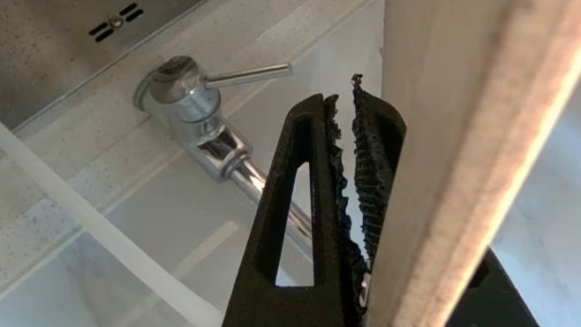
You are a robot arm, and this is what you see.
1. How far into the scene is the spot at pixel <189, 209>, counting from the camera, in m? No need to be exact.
Around 0.54 metres.
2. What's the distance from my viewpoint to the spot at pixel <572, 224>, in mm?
I'd estimate 603 millimetres.
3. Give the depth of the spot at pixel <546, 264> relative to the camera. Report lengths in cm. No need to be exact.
Around 58 centimetres.
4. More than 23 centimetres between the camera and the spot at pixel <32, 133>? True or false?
True.
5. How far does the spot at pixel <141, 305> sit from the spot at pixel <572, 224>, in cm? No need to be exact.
Looks like 45 centimetres.
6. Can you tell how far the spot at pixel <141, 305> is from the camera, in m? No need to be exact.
Roughly 0.47 metres.
